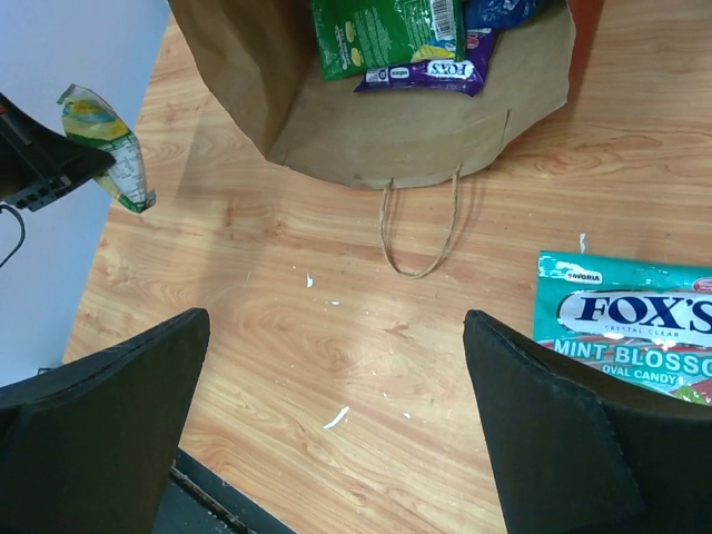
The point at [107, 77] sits 74.6 centimeters from the camera.
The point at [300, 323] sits 44.2 centimeters from the camera.
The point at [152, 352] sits 10.9 centimeters from the camera.
